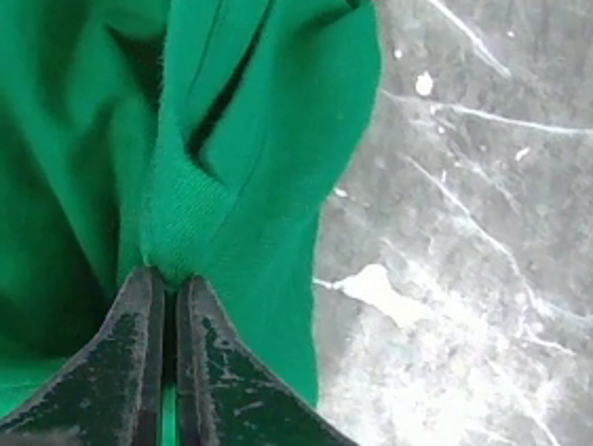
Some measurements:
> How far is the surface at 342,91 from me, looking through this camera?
It's 27.5 cm away.
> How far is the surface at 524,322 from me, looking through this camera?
It's 34.0 cm away.
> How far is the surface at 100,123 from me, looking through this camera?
It's 25.3 cm away.
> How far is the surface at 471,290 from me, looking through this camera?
It's 33.5 cm away.
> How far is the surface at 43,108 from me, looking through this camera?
It's 24.8 cm away.
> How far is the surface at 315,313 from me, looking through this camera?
It's 32.7 cm away.
